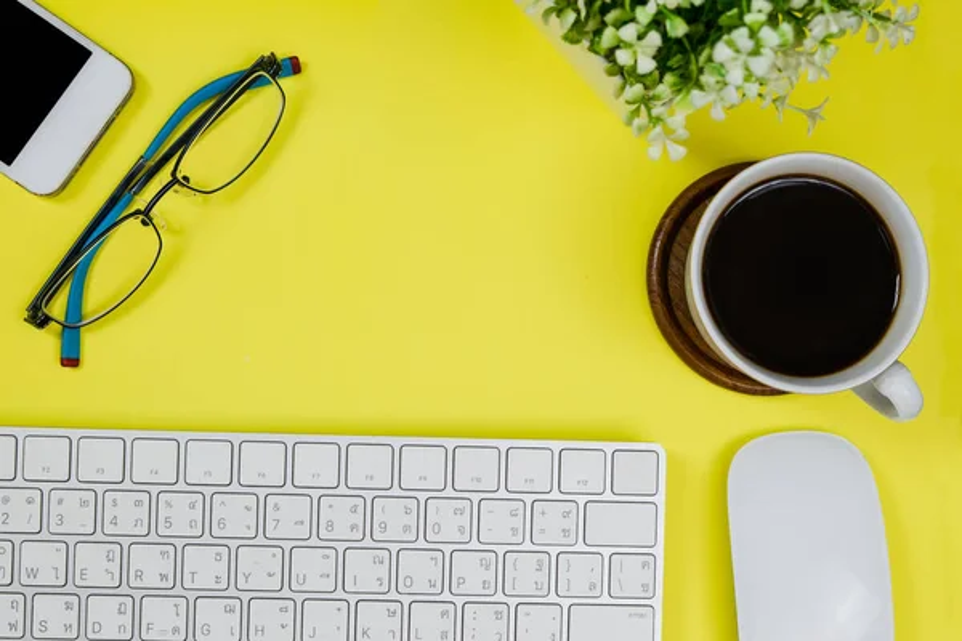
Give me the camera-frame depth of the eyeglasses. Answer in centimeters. about 52 cm
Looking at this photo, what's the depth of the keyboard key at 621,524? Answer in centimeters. about 50 cm
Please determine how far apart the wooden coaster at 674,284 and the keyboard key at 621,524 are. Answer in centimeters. about 9 cm
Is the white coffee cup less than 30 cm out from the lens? nope
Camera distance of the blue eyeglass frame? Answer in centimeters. about 51 cm
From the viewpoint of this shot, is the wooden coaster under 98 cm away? yep
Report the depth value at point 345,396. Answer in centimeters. about 52 cm
